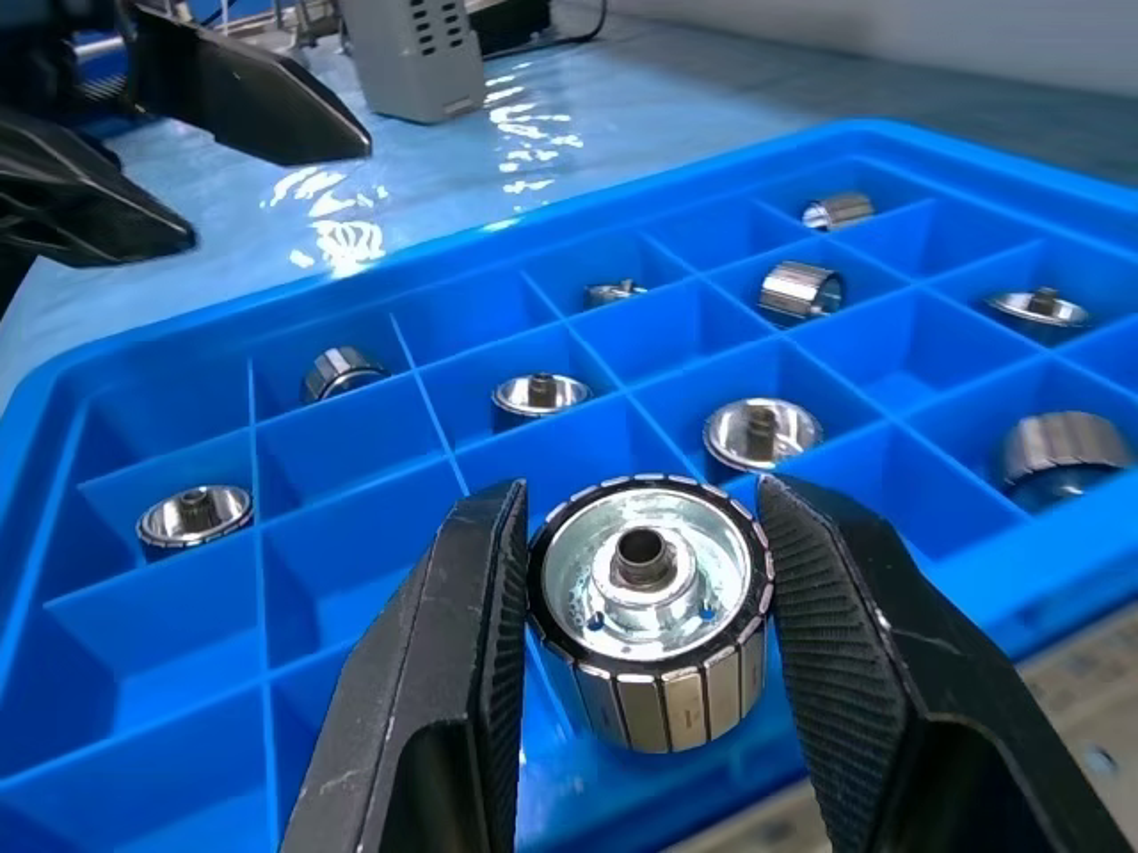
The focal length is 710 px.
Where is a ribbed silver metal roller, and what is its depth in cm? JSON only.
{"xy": [653, 612], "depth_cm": 9.4}
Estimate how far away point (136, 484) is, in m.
0.215
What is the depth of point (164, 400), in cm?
25.3
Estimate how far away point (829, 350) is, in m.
0.237
